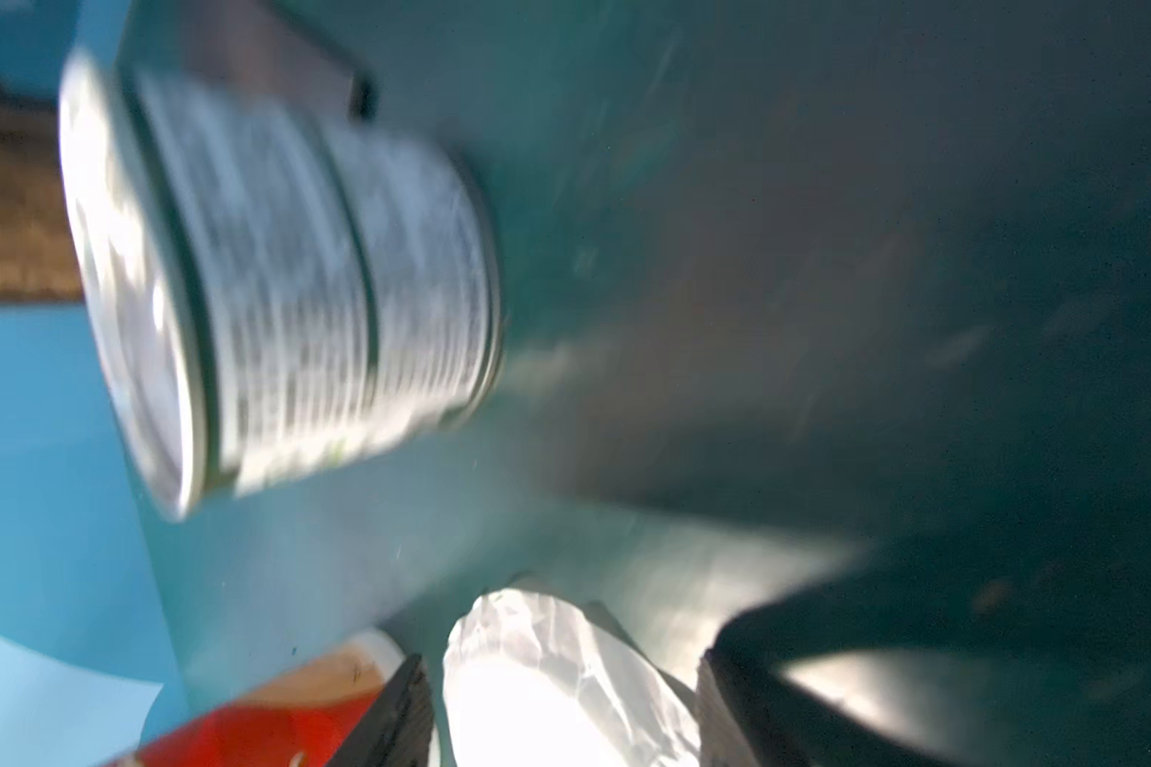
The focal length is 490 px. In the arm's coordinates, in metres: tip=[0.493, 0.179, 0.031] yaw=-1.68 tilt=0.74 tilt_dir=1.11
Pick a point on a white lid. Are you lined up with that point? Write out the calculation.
White lid: pixel (574, 732)
Where the gripper would land if lowered vertically: (603, 654)
Offset right in the picture ≈ -0.003 m
Offset up in the picture ≈ -0.015 m
Picture right, in the arm's axes = (cos(yaw), sin(yaw)) = (cos(-1.68), sin(-1.68)) = (-0.109, -0.994)
Picture up, in the arm's axes = (-sin(yaw), cos(yaw)) = (0.994, -0.109)
Move = offset right · picture right + offset up · picture up = -0.003 · (-0.109, -0.994) + (-0.015) · (0.994, -0.109) = (-0.015, 0.005) m
Target = tip + move = (0.493, 0.179) + (-0.015, 0.005) = (0.478, 0.184) m
Length of the move = √((-0.015)² + 0.005²) = 0.016 m
Lined up (within 0.02 m)? 0.016 < 0.02, so yes
